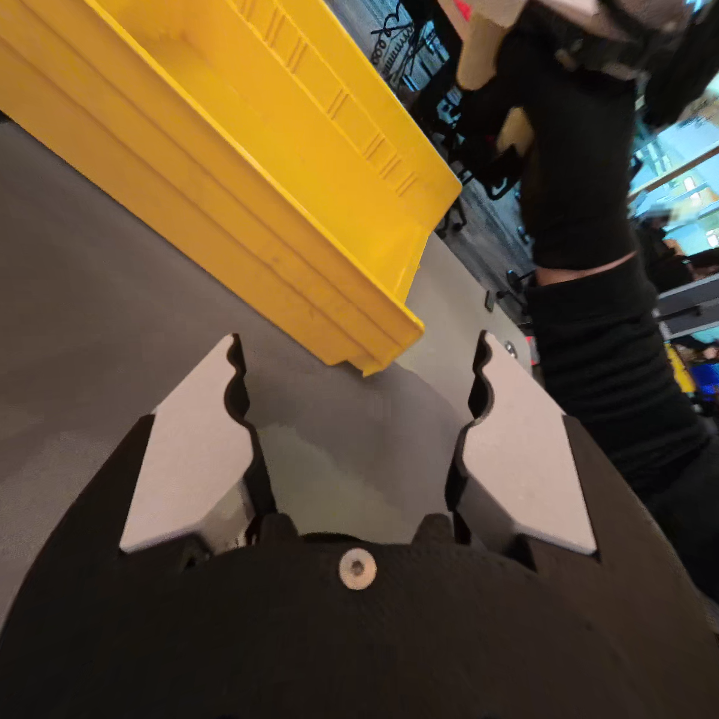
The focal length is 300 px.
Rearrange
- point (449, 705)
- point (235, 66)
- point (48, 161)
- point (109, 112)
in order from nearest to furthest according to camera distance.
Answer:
point (449, 705), point (109, 112), point (48, 161), point (235, 66)

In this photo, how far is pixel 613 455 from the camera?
31.2 centimetres

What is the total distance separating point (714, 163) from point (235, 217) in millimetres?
7380

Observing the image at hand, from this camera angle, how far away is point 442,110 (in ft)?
11.021

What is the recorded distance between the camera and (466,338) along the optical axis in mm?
413

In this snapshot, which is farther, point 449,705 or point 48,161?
point 48,161

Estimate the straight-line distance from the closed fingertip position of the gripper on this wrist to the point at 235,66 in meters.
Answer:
0.290

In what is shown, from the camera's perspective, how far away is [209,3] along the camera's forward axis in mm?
241

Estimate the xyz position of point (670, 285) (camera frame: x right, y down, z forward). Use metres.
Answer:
(1.829, -0.433, 1.776)

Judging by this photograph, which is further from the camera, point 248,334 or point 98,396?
point 248,334

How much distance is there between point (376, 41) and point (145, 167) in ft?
12.408

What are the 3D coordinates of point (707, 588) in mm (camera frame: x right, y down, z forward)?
(301, 198, 261)

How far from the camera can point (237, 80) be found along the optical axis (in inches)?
10.74

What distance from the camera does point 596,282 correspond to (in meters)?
0.252

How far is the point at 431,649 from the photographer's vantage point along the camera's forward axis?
0.041 meters

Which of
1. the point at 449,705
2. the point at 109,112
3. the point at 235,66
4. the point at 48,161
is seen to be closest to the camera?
the point at 449,705

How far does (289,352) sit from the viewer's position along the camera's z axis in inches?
8.96

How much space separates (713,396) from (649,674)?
4.802 meters

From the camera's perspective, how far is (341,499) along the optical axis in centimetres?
21.4

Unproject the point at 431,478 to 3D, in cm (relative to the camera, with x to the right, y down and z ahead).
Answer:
(6.6, 10.9, 27.7)

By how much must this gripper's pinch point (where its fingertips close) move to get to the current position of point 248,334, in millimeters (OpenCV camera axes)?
(-78, -2, 60)

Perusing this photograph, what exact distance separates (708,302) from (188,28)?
221.0cm

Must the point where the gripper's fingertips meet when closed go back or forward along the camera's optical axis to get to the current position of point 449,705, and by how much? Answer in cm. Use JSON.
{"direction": "back", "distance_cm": 11.5}

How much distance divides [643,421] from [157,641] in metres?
0.398

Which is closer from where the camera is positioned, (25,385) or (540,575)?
(540,575)

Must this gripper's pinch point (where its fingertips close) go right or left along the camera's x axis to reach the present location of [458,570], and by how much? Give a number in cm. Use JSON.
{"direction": "right", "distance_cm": 1.6}

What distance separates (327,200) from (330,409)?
0.219 meters
